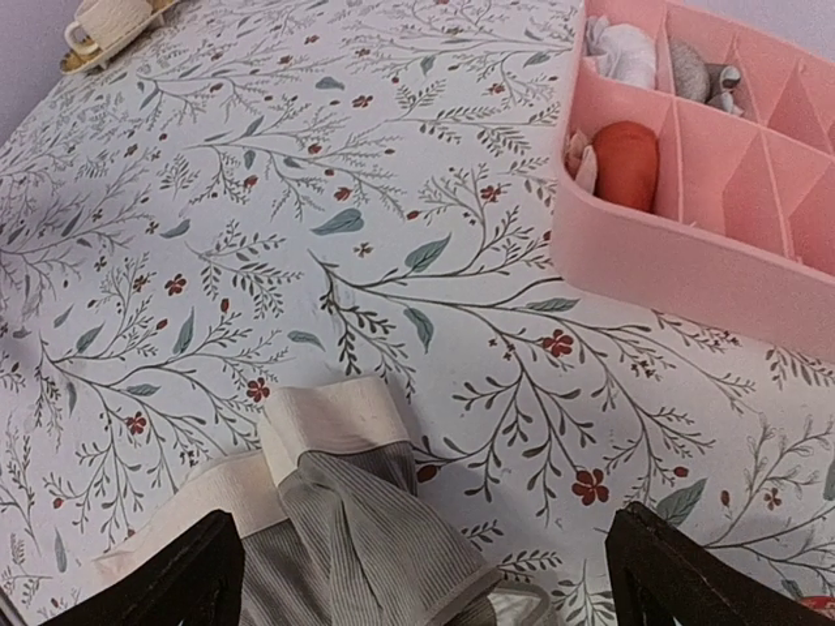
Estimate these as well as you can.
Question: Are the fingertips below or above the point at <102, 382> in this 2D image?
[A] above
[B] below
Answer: [B]

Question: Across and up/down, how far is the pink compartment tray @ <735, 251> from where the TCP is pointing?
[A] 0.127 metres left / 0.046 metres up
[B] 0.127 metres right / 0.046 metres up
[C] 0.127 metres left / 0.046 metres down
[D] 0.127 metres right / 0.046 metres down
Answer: [B]

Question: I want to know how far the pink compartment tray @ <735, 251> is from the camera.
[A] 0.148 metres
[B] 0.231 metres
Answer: [A]

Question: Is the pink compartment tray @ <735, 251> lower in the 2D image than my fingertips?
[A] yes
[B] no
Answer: [B]

